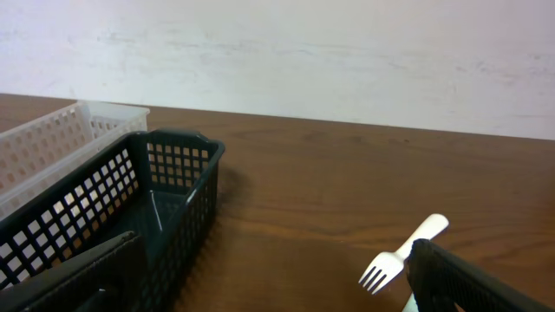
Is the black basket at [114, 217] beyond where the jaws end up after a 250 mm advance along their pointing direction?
No
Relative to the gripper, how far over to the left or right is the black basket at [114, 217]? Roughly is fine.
187 mm left.
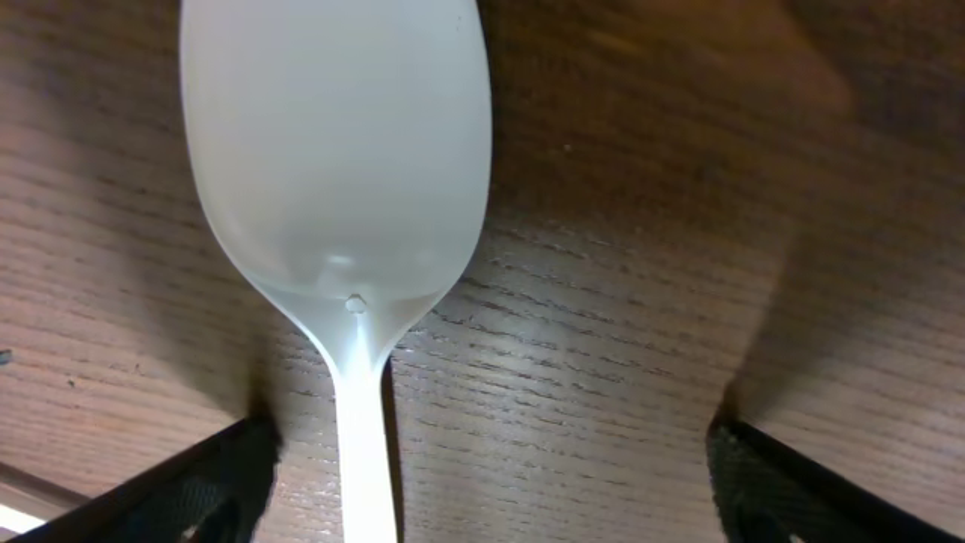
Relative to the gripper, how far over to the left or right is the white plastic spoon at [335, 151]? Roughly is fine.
18 mm left.
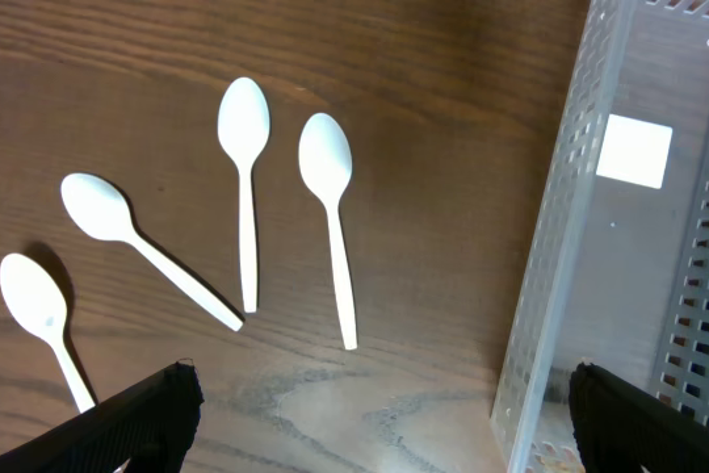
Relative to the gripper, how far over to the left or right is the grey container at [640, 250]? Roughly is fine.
185 mm right.
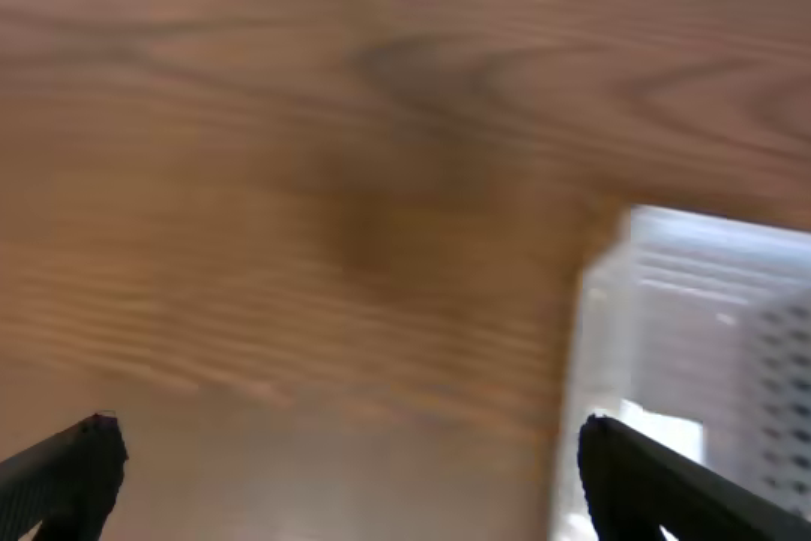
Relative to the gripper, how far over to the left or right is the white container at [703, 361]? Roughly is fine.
225 mm right.
